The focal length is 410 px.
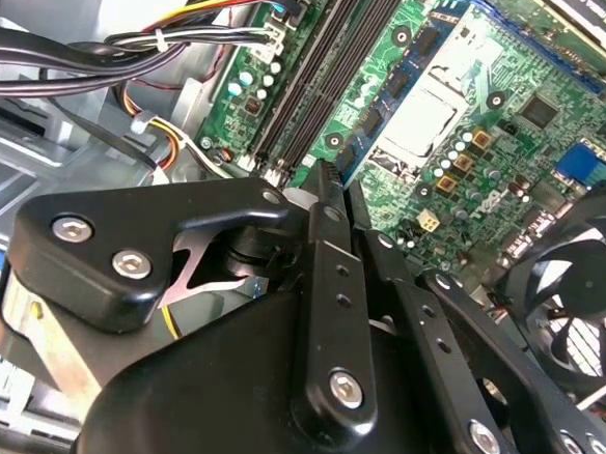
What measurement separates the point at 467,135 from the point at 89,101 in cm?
22.1

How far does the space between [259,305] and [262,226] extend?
34 millimetres

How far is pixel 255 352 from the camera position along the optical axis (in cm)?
7.4

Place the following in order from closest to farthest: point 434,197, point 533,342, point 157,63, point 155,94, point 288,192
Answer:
point 288,192
point 157,63
point 533,342
point 155,94
point 434,197

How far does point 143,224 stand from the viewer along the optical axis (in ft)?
0.28

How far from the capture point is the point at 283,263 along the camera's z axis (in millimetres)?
115

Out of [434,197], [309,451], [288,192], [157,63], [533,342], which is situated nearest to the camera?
[309,451]

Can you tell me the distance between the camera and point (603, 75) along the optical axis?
205 mm

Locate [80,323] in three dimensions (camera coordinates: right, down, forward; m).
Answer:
(-0.039, 0.017, 0.072)

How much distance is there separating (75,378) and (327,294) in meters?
0.05

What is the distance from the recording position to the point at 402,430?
0.07 m

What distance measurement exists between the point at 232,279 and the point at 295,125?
169 millimetres

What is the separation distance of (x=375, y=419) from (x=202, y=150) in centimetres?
23.5

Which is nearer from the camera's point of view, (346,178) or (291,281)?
(291,281)

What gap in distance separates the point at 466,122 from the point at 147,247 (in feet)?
0.79

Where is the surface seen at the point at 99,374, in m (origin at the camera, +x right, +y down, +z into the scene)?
(-0.033, 0.024, 0.066)

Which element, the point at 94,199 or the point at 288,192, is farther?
the point at 288,192

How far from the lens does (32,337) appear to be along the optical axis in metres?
0.08

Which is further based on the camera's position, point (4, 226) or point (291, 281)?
point (4, 226)

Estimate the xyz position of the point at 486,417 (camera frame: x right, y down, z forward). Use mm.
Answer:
(33, 34, 74)

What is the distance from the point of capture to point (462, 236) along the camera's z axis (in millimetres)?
310

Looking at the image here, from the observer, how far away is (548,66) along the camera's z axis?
0.25m

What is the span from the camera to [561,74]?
25.0cm
